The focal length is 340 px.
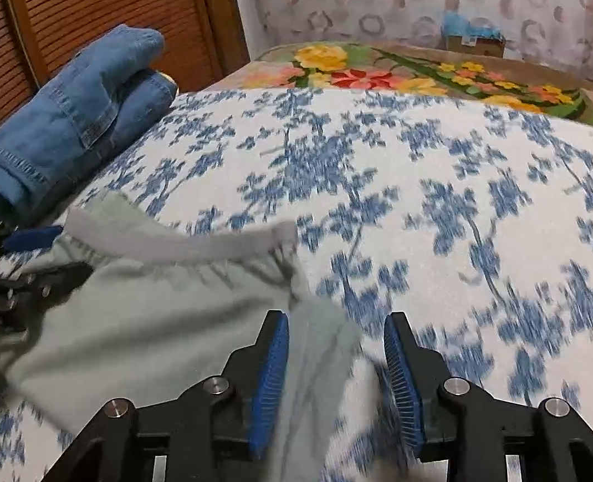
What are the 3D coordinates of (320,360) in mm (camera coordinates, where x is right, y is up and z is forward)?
(10, -53, 147)

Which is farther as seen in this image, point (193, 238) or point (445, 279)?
point (193, 238)

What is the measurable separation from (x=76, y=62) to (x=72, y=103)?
81 mm

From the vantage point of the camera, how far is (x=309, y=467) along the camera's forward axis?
118 millimetres

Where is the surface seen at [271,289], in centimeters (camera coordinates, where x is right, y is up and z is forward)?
(-1.3, -2.5, 17.7)

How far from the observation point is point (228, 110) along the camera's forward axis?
1.210 ft

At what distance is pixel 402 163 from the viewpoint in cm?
24.8

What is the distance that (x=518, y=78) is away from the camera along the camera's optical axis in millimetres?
931

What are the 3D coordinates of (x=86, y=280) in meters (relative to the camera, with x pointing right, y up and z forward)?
(-0.136, -0.025, 0.194)

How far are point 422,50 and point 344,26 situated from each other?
849 mm

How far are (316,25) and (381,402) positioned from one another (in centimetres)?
220.3

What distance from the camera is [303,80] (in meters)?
1.04

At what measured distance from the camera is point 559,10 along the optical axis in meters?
1.10

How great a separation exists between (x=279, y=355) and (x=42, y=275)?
16.2 cm

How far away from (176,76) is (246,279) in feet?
3.77

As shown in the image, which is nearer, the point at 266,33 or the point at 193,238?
the point at 193,238

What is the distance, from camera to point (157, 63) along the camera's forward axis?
38.83 inches

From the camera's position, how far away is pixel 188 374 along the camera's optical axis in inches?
5.78

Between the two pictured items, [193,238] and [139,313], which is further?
[193,238]

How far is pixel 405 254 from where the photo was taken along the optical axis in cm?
19.0

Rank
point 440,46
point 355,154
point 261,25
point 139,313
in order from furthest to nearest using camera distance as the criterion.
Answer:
point 261,25 > point 440,46 > point 355,154 > point 139,313

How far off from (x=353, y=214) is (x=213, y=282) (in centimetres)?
9.7

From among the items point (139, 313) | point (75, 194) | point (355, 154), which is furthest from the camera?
point (75, 194)
